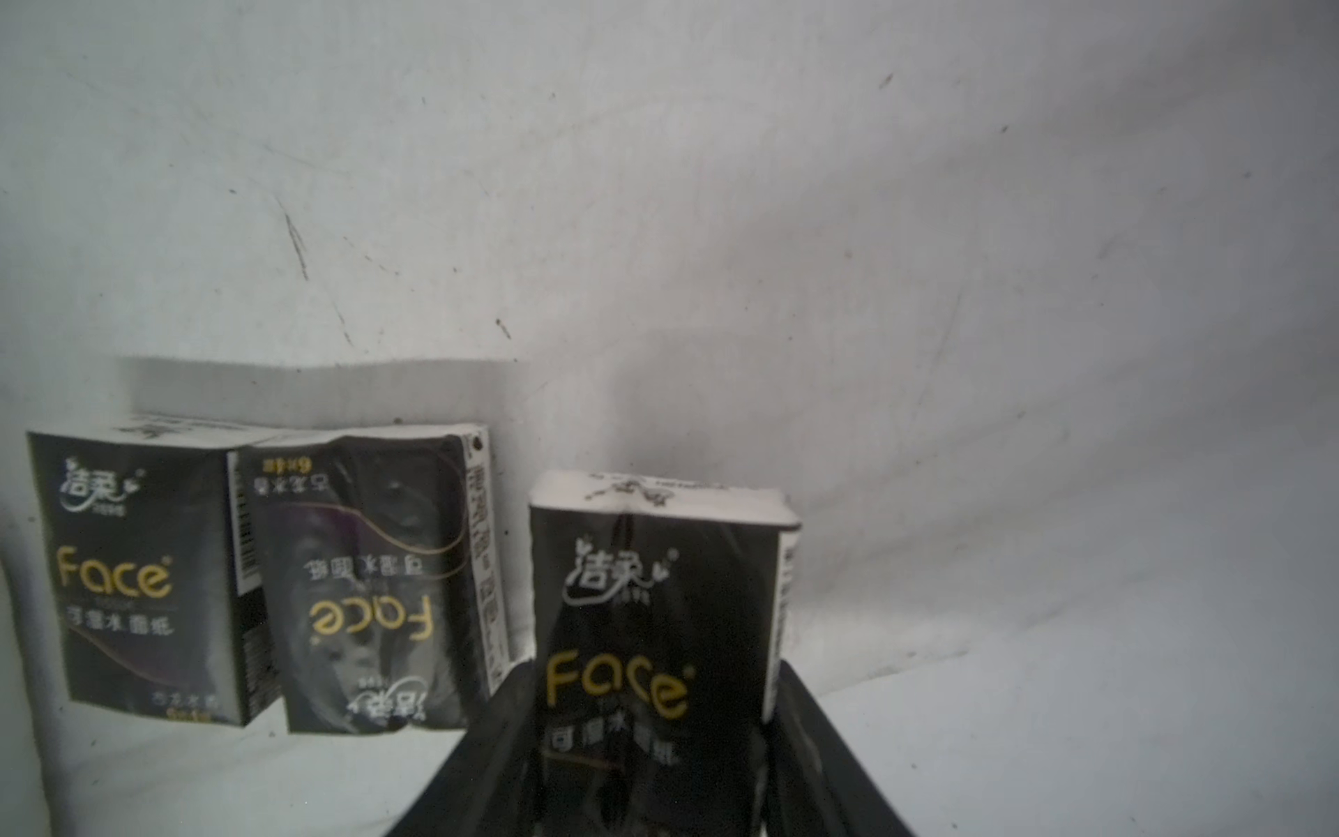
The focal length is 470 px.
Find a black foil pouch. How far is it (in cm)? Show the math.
Pixel: (374, 501)
Opposite edges: (362, 428), (391, 730)
Size in the image = √((391 - 362)² + (730 - 428)²) = 303 px
Actual size ≈ 6.2 cm
Depth = focal length × actual size / size in the image = 470 × 6.2 / 303 = 9.6 cm
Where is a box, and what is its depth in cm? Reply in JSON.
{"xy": [150, 559], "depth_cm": 10.0}
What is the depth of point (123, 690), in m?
0.106
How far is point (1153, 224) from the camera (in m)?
0.098
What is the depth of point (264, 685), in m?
0.108
